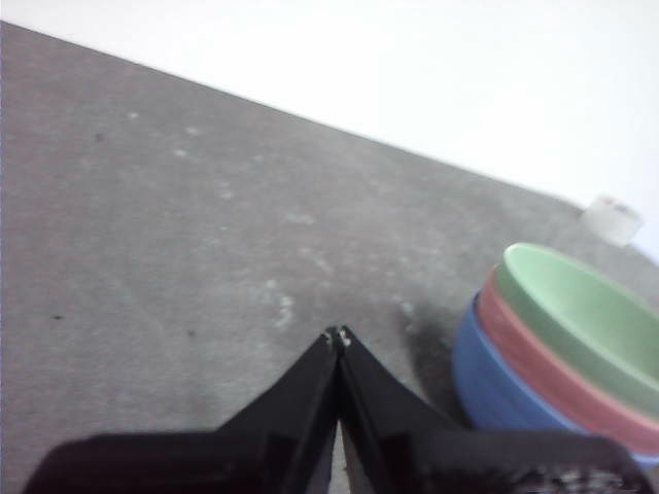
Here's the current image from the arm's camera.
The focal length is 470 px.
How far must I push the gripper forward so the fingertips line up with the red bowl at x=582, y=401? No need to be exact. 83 millimetres.
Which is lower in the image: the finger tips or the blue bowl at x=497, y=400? The blue bowl at x=497, y=400.
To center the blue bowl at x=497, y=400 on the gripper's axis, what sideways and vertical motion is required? Right 94 millimetres, down 109 millimetres.
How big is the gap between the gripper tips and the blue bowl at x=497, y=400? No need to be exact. 183 millimetres.
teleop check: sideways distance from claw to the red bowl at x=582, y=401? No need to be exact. Right 126 millimetres.
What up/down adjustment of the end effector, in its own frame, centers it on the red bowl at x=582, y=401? Down 87 millimetres.
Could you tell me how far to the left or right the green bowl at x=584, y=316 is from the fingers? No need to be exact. Right 193 millimetres.
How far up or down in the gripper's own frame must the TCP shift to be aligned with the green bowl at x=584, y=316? Down 108 millimetres.
